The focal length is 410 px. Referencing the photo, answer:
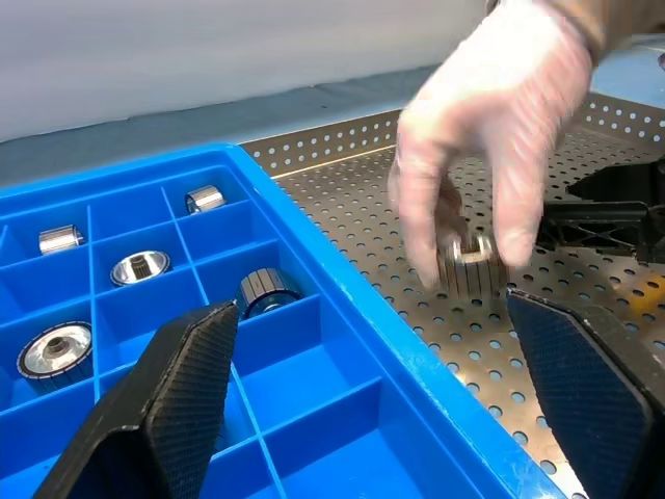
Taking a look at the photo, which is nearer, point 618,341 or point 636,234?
point 618,341

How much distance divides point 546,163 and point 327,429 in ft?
0.501

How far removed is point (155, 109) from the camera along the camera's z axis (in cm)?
53.8

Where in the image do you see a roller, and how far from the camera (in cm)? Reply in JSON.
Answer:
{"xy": [471, 260], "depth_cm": 22.1}

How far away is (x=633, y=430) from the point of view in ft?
0.204

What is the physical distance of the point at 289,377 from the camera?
8.03 inches

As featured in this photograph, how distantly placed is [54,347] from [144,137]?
35.8cm

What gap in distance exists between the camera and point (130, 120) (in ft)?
1.732

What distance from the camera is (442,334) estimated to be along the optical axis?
0.228 meters

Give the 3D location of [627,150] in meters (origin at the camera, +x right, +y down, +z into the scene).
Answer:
(0.302, -0.108, 0.421)

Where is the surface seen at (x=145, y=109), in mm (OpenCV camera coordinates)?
(-249, -191, 533)

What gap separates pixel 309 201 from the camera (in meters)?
0.356

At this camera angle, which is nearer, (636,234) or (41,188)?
(636,234)

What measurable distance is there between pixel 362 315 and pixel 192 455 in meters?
0.099

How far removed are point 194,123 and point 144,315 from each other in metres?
0.361

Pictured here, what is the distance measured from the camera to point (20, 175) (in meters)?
0.418

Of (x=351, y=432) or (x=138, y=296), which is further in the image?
(x=138, y=296)

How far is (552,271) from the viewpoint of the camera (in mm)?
270
